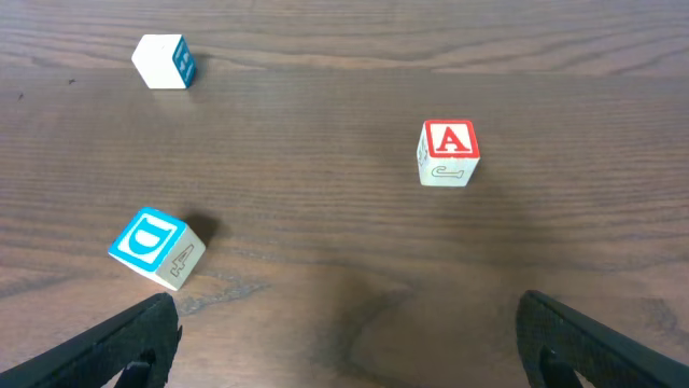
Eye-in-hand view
To bring the block seen at <158, 248> and the gripper together by moving only the block seen at <158, 248>, which way should it go in the camera view: left or right? right
Would `dist(the cube seen at <162, 57>) < dist(the block seen at <158, 248>)` evaluate to true, with dist measured from the camera? no
